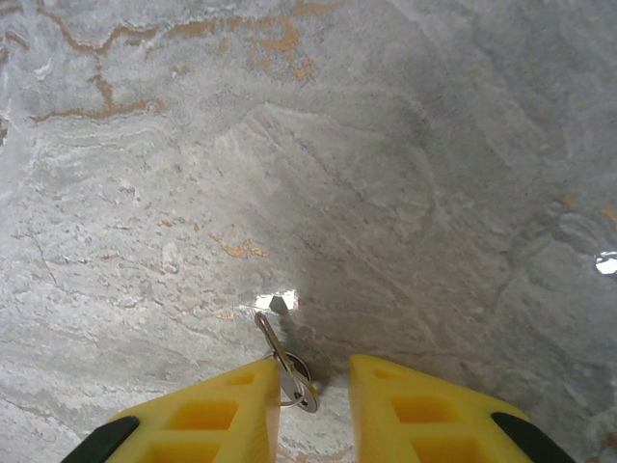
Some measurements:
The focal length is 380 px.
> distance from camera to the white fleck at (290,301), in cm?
roughly 9.4 centimeters
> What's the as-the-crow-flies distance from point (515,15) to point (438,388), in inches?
roughly 2.6 inches
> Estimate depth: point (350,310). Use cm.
roughly 8.9 centimeters
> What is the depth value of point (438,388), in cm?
roughly 7.2 centimeters
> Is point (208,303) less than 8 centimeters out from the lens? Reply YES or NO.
NO
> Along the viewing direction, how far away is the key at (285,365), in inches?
roughly 3.8 inches
